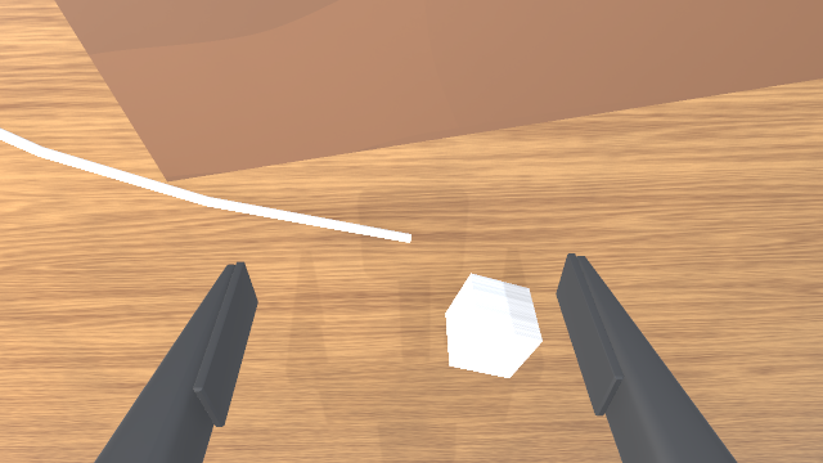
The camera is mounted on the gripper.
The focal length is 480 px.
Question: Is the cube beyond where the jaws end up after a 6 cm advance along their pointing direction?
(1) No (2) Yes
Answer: (1) No

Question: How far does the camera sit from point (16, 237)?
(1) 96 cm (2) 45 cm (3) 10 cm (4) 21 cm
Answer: (4) 21 cm

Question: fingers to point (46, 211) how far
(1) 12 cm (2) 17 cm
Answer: (2) 17 cm

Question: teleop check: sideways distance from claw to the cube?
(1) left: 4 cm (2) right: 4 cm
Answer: (2) right: 4 cm

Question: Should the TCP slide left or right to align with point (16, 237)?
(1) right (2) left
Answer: (2) left

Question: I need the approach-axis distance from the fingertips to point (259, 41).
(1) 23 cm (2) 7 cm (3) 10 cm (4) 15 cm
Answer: (2) 7 cm

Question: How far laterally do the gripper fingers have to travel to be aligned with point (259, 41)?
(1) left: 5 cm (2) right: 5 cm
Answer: (1) left: 5 cm

